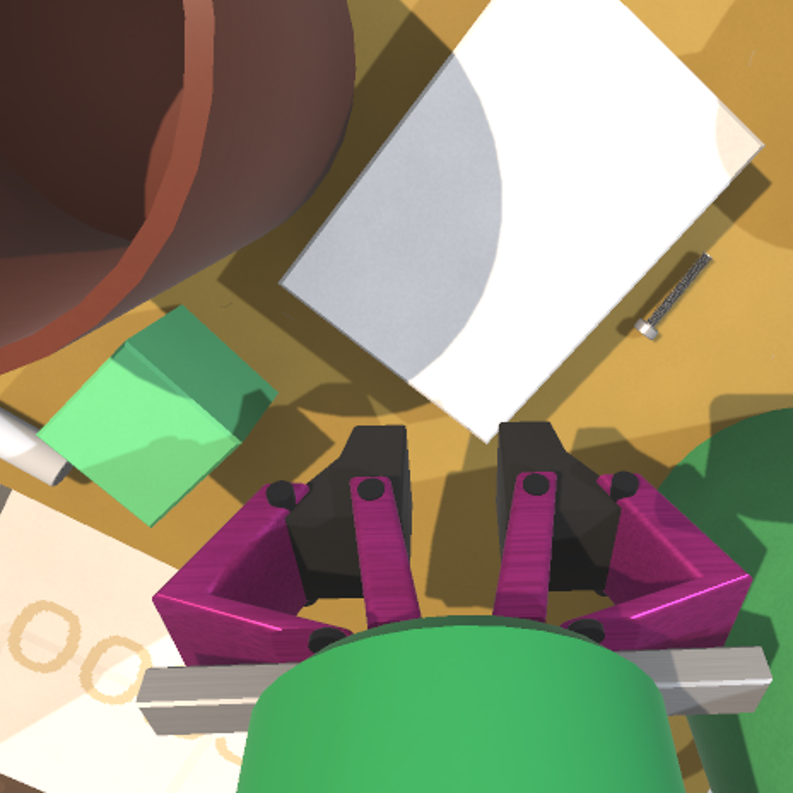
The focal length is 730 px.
**Question:** What's the depth of the bolt in this frame?
**Answer:** 17.1 centimeters

**Question:** lateral offset of the point at (546, 260) from the gripper fingers?
**Answer:** right 2.0 centimeters

**Question:** Is the box at (520, 197) beyond where the jaws end up after a 5 centimeters advance along their pointing direction?
**Answer:** no

**Question:** the depth at the block at (159, 414)?
**Answer:** 15.3 centimeters

